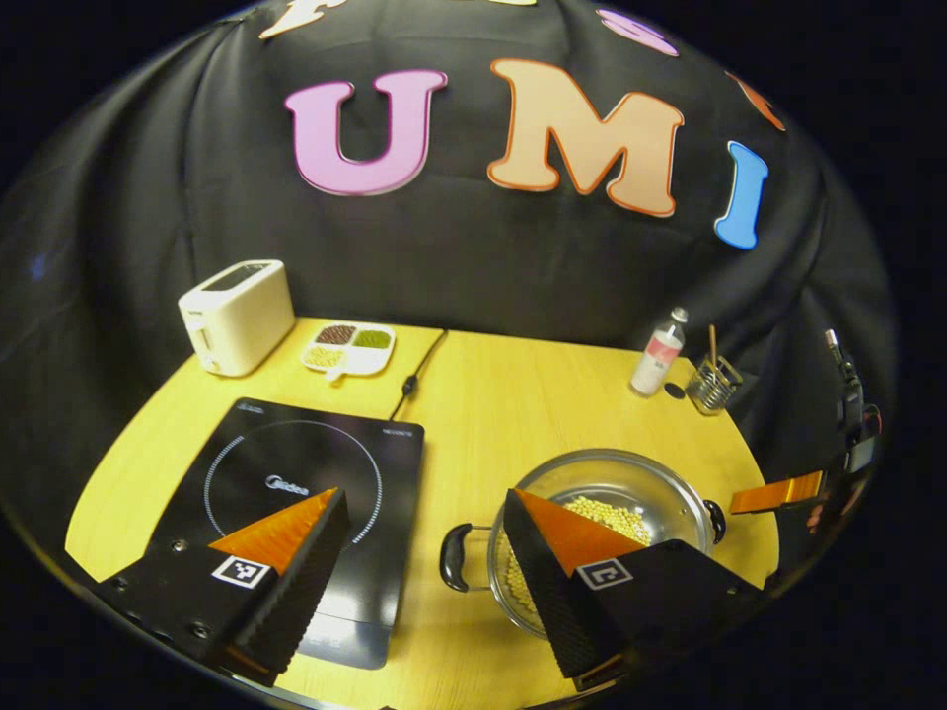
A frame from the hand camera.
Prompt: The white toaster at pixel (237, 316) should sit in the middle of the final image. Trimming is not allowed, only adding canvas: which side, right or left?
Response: left

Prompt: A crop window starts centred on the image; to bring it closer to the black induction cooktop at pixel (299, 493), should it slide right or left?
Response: left

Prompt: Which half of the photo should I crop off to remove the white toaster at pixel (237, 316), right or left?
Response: left

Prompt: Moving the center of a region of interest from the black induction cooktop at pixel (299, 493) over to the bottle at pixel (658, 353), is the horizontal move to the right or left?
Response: right

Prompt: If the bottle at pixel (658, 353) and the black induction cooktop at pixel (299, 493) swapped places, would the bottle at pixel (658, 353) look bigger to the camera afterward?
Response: yes

